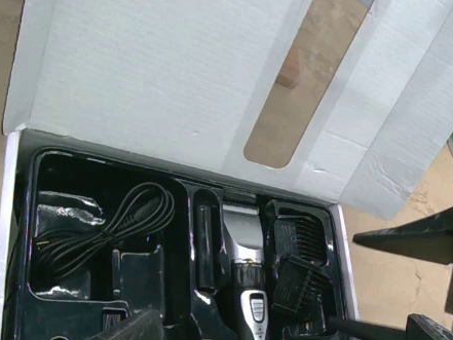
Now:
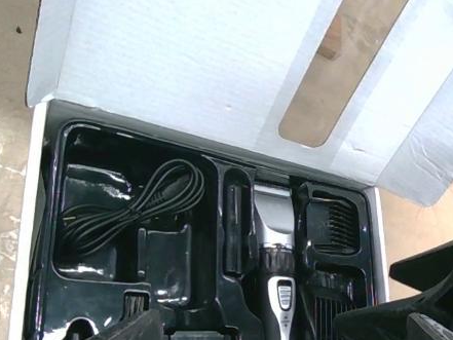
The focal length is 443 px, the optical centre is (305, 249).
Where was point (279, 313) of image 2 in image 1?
[253, 325]
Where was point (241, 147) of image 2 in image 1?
[209, 170]
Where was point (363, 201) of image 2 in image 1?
[327, 216]
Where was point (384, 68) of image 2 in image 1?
[339, 93]
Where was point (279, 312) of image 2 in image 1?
[253, 324]
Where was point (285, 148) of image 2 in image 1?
[251, 170]
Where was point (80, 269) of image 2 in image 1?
[55, 291]
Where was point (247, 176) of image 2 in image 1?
[215, 196]
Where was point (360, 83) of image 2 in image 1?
[317, 107]
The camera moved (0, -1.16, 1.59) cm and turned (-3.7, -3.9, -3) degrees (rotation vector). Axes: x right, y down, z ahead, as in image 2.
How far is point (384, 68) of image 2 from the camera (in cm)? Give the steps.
In image 1: (339, 93)
Lens distortion: small
Corrected for the turn = (339, 93) rotated by (3.7, 3.9, 3) degrees = (380, 61)
Parallax in y = 61 - 68 = -7 px, too small to triangulate
Depth by eye: about 32.2 cm
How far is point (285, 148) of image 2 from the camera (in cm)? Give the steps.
In image 1: (251, 170)
Lens distortion: small
Corrected for the turn = (251, 170) rotated by (3.7, 3.9, 3) degrees = (286, 139)
Parallax in y = 139 - 148 = -9 px, too small to triangulate
Depth by eye: about 33.6 cm
